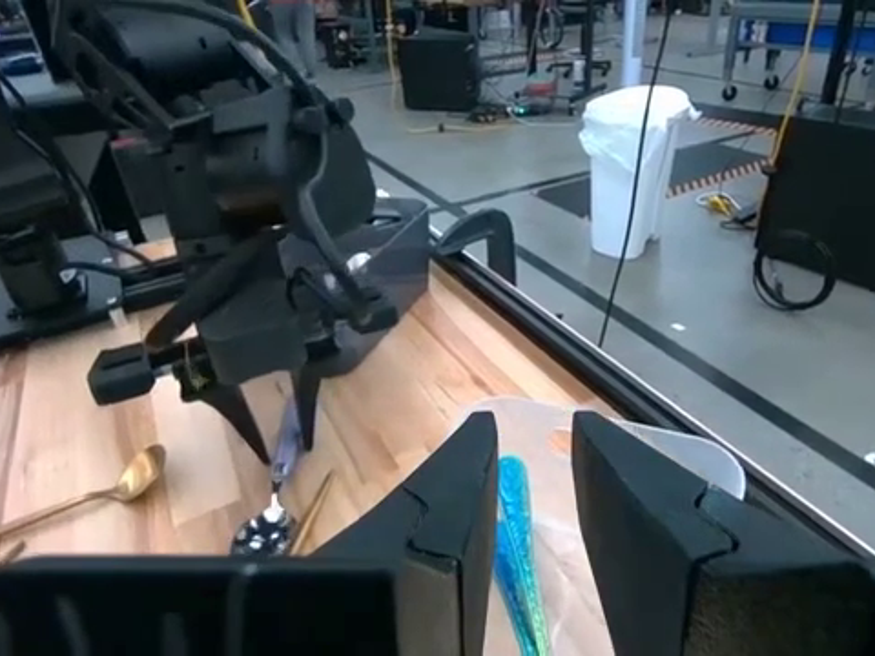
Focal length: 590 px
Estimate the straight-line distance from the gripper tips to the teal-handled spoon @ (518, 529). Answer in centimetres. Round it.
21 cm
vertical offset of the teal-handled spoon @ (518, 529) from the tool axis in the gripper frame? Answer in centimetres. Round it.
down by 14 cm
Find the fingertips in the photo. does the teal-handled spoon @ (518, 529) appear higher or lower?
lower
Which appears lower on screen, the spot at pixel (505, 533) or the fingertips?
the spot at pixel (505, 533)
